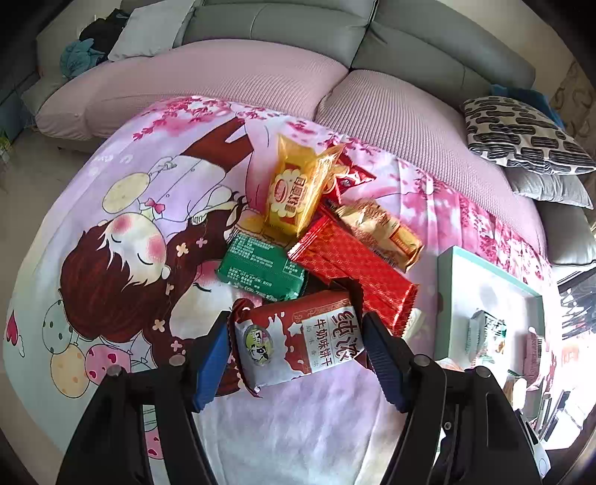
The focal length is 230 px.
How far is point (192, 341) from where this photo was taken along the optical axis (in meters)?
0.175

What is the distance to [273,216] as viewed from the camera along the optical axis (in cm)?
19.7

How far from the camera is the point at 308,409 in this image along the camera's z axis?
16.6 centimetres

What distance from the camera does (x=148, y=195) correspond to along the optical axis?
213mm

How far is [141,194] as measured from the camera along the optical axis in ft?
0.694

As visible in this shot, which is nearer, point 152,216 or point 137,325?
point 137,325

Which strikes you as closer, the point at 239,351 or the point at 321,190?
the point at 239,351

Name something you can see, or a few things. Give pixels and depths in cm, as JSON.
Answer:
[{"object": "green pack", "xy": [262, 269], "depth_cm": 18.9}, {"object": "long red pack", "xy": [354, 269], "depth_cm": 19.6}, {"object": "tray", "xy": [445, 298], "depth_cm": 21.0}, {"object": "gold cracker pack", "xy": [379, 227], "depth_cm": 21.9}, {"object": "yellow bread pack", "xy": [295, 192], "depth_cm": 19.0}, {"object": "red-and-white milk biscuit pack", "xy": [298, 343], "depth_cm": 10.5}]

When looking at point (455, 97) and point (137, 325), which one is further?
point (455, 97)

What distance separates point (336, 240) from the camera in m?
0.207

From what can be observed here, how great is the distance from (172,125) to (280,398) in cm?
38.4

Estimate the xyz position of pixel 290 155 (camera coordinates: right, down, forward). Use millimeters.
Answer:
(-6, -89, 189)

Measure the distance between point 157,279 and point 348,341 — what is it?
0.592ft

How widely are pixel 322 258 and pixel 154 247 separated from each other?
0.543 ft

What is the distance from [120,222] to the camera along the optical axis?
19.5 cm

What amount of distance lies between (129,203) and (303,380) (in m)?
0.260

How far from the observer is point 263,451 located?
14.2cm

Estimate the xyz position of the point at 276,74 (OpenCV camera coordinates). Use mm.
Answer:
(-49, -445, 428)
